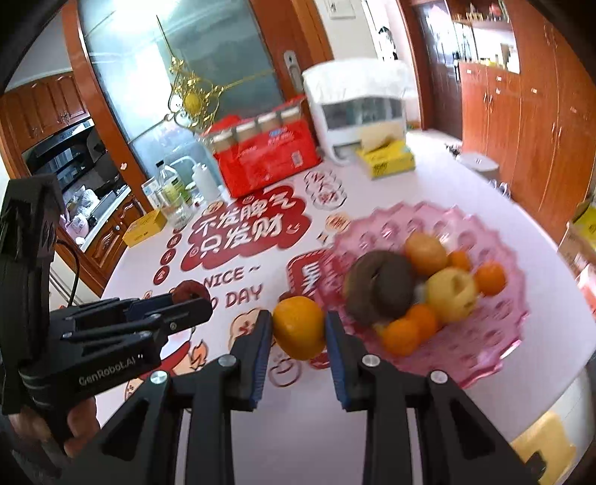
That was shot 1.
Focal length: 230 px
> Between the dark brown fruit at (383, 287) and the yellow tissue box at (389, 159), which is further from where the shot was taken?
The yellow tissue box
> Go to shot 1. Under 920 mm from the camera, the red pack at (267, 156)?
Yes
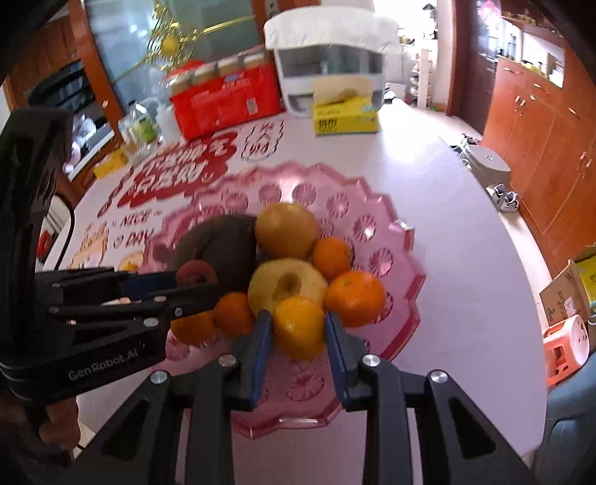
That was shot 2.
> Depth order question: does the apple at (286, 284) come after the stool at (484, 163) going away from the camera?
No
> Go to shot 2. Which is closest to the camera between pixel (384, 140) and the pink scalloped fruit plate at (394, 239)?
The pink scalloped fruit plate at (394, 239)
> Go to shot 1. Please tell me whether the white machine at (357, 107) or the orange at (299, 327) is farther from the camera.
The white machine
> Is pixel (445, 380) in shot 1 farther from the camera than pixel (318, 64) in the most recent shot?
No
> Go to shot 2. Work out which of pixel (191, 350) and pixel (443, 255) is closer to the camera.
Pixel (191, 350)
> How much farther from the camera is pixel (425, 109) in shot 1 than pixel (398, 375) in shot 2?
2394 mm
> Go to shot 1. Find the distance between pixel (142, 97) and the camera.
About 557 mm
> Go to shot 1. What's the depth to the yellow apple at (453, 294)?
About 213 mm
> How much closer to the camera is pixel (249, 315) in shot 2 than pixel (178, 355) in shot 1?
130 mm
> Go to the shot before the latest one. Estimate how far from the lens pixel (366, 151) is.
About 531 mm
